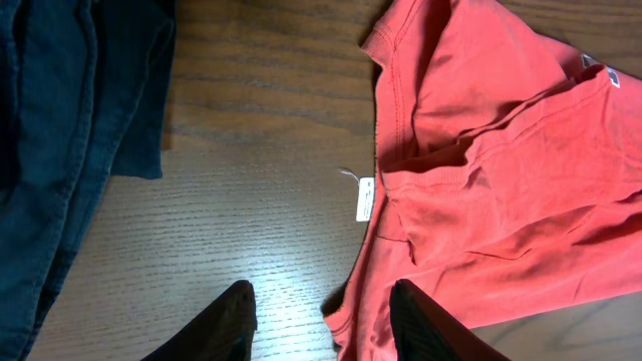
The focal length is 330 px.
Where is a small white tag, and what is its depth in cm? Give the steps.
Location: (366, 182)
Endpoints: (363, 220), (367, 177)
Span in pixels = sqrt((367 - 363)**2 + (220 - 177)**2) = 43 px
Actual span ~ 3.2 cm
Distance from the camera = focal length * actual span / span in pixels = 330 * 3.2 / 43 = 24.6 cm
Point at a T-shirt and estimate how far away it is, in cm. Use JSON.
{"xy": [505, 227], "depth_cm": 26.8}
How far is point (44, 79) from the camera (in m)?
0.119
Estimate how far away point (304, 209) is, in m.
0.223
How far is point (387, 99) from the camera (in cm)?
22.1
